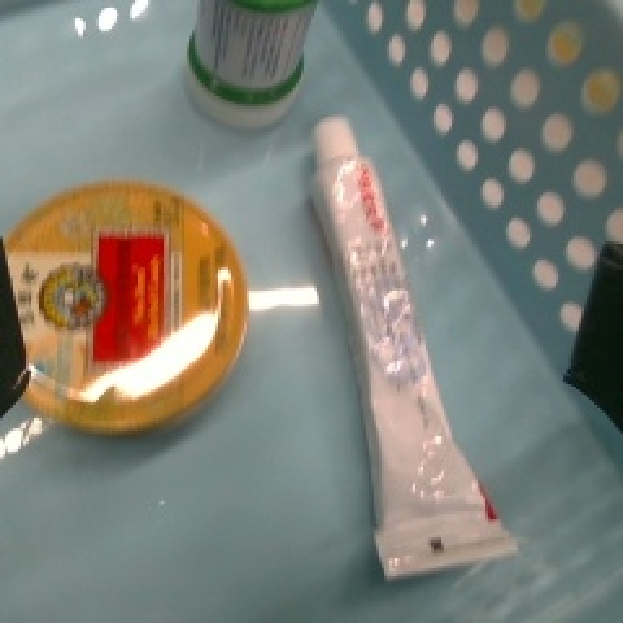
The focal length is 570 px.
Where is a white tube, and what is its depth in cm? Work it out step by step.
Pixel: (390, 338)
Opposite edges: (314, 199), (453, 566)
Span in pixels = √((453 − 314)² + (566 − 199)²) = 392 px
Physical span ≈ 11.2 cm
Distance from the camera = focal length × physical span ÷ span in pixels = 570 × 11.2 ÷ 392 = 16.3 cm
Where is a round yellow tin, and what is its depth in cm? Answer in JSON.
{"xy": [125, 305], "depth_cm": 14.9}
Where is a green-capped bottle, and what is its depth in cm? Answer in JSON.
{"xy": [250, 61], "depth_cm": 16.7}
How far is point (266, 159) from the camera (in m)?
0.19
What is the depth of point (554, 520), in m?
0.17
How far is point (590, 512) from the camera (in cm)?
16.9
